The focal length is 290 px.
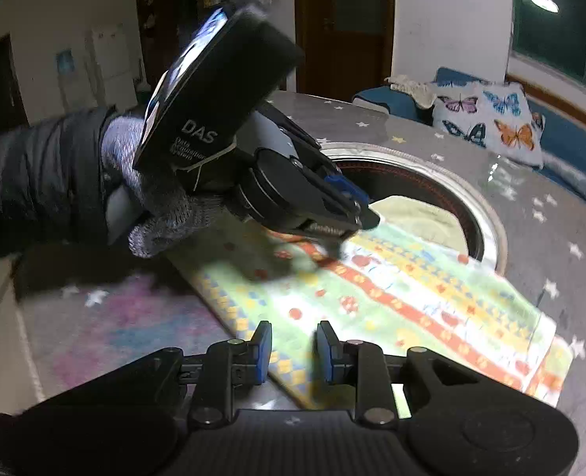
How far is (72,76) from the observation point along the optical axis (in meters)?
2.679

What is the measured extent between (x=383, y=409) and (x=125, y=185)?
0.179 metres

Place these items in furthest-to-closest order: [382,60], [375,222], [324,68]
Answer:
1. [324,68]
2. [382,60]
3. [375,222]

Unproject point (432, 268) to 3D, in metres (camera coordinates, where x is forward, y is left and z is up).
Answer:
(0.212, -0.110, -0.023)

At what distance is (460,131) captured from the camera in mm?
1197

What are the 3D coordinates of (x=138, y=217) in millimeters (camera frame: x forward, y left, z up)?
(170, 100, 14)

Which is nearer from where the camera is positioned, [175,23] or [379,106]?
[379,106]

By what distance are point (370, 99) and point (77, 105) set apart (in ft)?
13.071

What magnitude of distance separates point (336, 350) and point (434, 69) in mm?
2097

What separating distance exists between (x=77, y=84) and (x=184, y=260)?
14.609ft

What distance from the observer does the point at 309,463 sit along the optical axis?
0.040 metres

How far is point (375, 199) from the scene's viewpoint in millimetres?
317

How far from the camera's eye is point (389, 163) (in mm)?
385

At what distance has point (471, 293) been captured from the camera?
0.625ft

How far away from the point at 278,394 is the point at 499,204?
1.141ft

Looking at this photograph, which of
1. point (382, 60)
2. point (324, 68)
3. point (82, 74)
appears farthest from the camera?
point (82, 74)

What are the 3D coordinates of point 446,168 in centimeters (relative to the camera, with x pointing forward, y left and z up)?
(38.0, -22.4, 10.5)

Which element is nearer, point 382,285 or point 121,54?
point 382,285

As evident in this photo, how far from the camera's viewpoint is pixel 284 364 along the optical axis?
0.160 meters

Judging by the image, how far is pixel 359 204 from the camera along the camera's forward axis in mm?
223

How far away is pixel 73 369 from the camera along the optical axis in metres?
0.159

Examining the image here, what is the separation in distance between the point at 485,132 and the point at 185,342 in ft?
4.987

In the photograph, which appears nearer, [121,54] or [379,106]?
[379,106]
